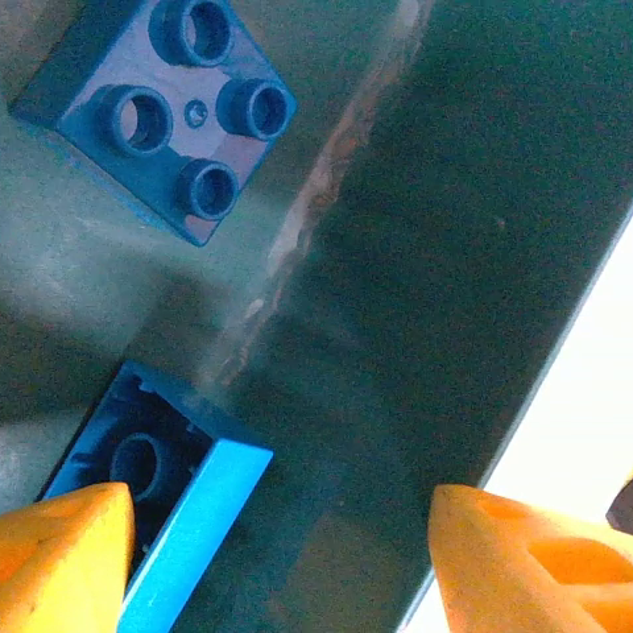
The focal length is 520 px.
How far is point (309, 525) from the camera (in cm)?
11.1
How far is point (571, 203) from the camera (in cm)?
10.1
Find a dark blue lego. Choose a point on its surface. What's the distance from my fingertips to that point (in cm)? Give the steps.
Where the fingertips would meet: pixel (280, 509), depth ≈ 9.4 cm
Dark blue lego: pixel (162, 91), depth ≈ 8.3 cm
Forward = object depth - fingertip depth = 8.3 - 9.4 = -1.1 cm
Right of the fingertips ≈ -1.9 cm
Down from the fingertips ≈ -7.1 cm
Straight-line distance = √(forward² + right² + down²) = √((-1.1)² + (-1.9)² + (-7.1)²) = 7.4 cm
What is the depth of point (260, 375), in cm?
13.0
